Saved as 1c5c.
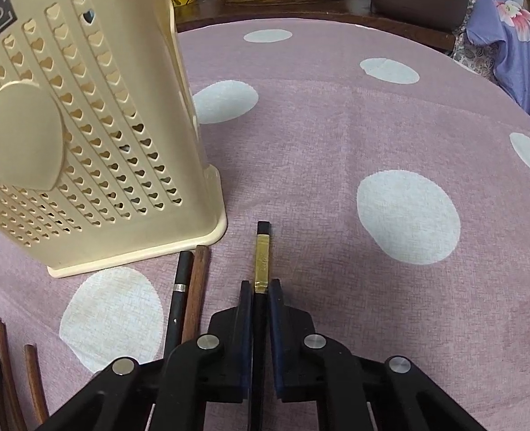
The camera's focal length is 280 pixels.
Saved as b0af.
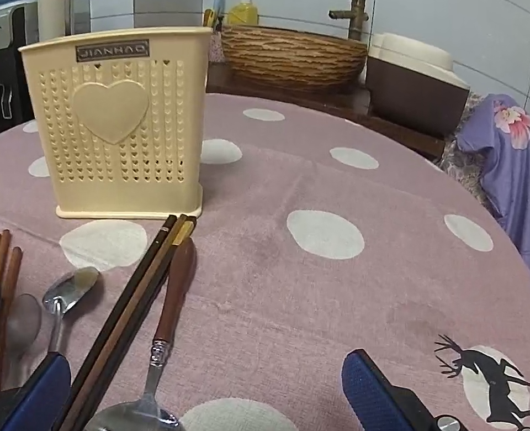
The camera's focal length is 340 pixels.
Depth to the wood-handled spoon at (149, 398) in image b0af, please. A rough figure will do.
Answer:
roughly 14 cm
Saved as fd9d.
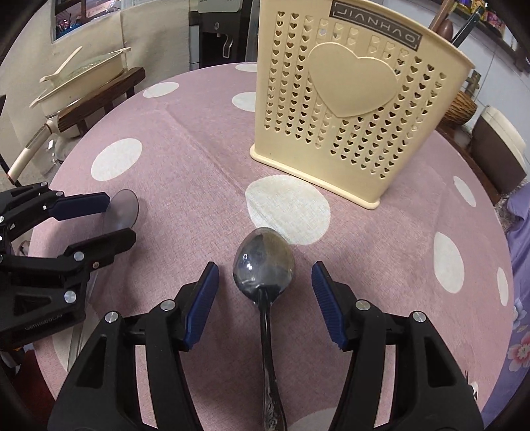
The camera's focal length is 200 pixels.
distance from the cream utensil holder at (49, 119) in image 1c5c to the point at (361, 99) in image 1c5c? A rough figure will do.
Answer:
roughly 23 cm
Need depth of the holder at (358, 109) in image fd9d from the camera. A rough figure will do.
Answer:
roughly 11 cm
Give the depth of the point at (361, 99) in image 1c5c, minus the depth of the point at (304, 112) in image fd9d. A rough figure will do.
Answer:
8 cm
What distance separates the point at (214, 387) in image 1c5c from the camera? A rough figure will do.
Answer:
roughly 6 cm
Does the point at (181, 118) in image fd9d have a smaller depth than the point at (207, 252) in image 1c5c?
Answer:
no
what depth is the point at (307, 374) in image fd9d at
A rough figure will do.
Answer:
roughly 9 cm
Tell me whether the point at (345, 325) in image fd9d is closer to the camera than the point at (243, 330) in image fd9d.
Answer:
yes
